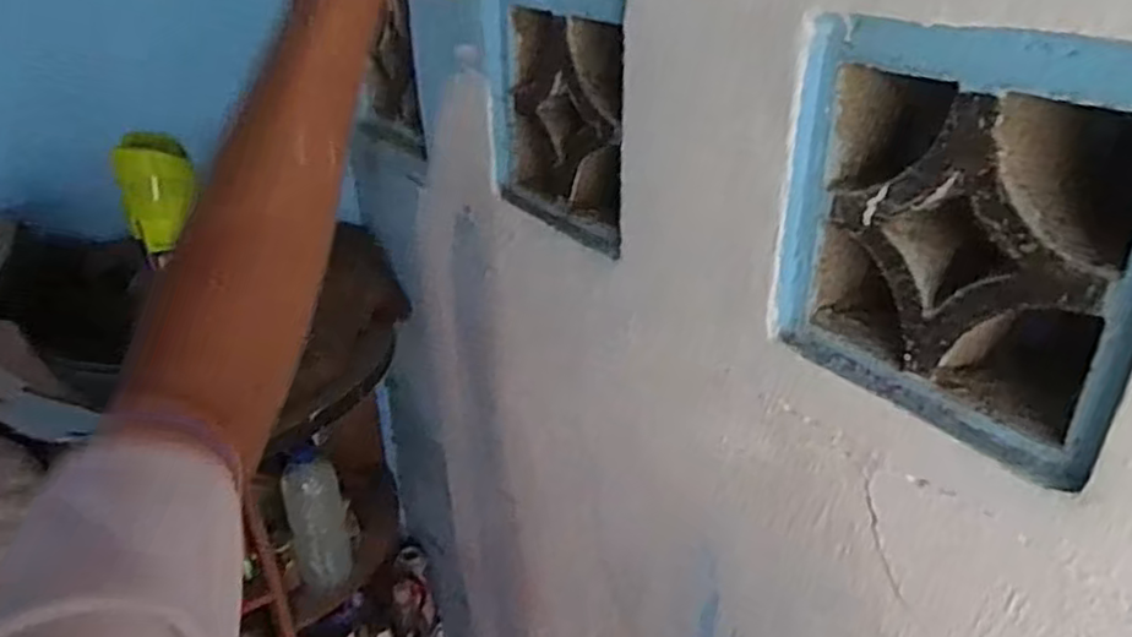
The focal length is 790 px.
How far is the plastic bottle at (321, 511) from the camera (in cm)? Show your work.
Endpoints: (303, 448), (333, 590)
Physical size ≈ 18.4 cm
Size in the image = √((333 - 303)² + (590 - 448)²) = 145 px
Distance = focal length · physical size / size in the image = 790 · 18.4 / 145 = 100.2 cm
